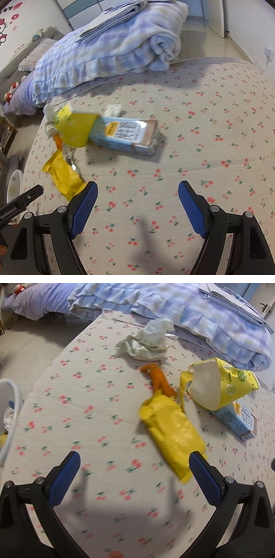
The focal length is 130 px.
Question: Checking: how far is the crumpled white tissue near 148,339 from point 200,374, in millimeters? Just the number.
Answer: 101

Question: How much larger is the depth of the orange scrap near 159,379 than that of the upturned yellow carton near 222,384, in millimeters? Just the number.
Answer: 48

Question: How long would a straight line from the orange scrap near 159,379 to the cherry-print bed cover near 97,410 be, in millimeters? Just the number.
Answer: 97

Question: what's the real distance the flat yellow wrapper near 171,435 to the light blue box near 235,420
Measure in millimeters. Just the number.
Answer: 134

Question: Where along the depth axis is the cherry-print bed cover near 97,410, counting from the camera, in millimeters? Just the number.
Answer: 166

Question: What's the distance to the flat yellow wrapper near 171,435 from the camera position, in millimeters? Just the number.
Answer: 155

